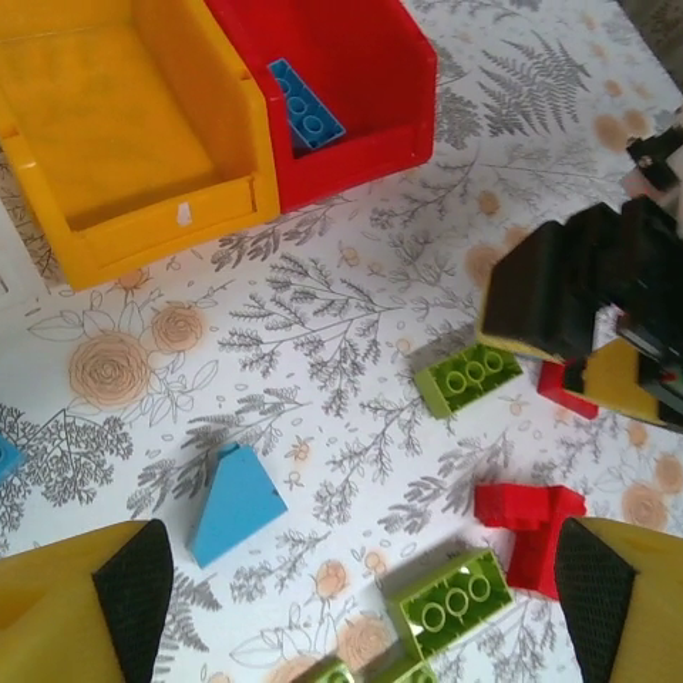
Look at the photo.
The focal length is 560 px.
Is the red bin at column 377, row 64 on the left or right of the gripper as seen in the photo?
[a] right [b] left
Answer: [a] right
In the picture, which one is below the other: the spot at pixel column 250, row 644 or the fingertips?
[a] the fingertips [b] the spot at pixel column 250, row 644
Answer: [b] the spot at pixel column 250, row 644
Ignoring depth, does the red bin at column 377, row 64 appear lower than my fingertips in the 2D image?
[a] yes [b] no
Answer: [b] no
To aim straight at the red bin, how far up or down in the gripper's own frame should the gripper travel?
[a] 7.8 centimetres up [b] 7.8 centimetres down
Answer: [a] 7.8 centimetres up
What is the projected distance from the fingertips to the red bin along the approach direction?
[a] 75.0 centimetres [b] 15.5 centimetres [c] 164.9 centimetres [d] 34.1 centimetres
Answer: [d] 34.1 centimetres
